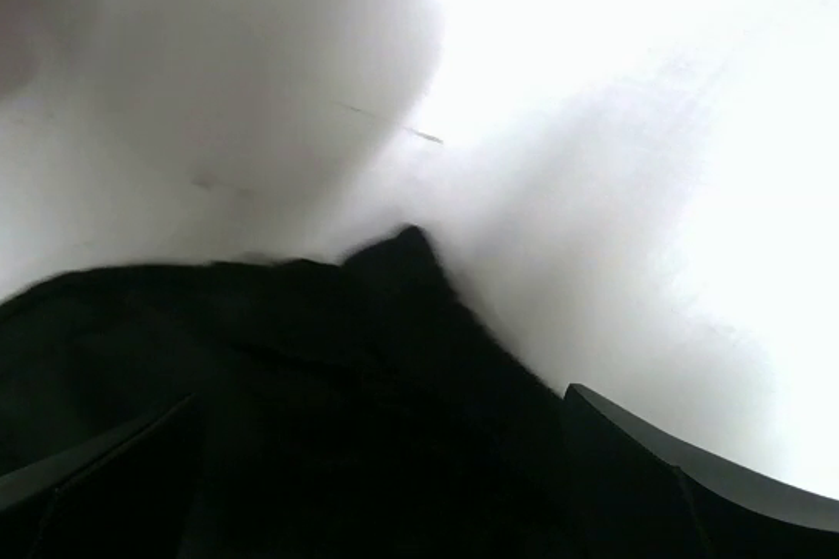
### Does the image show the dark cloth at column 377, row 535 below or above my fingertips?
below

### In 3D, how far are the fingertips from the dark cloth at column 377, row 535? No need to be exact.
6 cm

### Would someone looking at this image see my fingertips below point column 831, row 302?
yes

